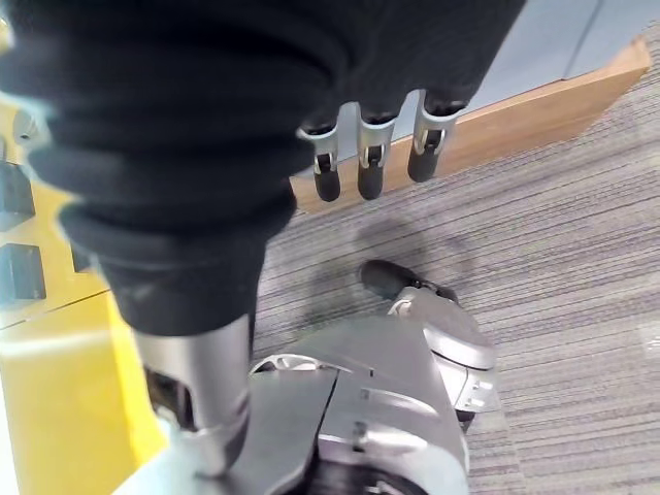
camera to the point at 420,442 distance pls 17.0 centimetres
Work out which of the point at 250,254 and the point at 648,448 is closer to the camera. the point at 250,254
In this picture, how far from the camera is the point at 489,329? 65.5 centimetres
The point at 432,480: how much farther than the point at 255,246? 6.7 centimetres
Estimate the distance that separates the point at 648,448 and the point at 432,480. 72.2 centimetres
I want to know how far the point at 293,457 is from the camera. 14.9 centimetres
